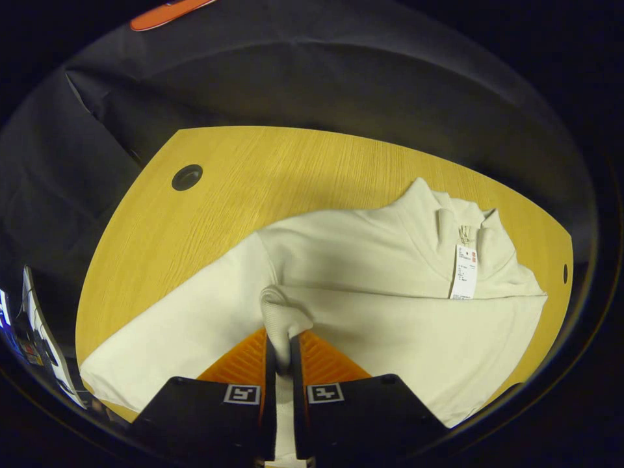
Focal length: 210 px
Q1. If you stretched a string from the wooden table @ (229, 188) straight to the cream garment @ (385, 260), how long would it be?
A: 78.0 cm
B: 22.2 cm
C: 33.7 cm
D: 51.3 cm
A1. B

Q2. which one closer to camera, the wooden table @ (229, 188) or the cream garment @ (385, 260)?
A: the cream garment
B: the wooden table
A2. A

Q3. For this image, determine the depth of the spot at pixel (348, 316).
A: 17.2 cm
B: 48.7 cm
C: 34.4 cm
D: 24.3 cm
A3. A

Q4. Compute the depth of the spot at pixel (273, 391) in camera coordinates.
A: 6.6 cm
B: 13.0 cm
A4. A

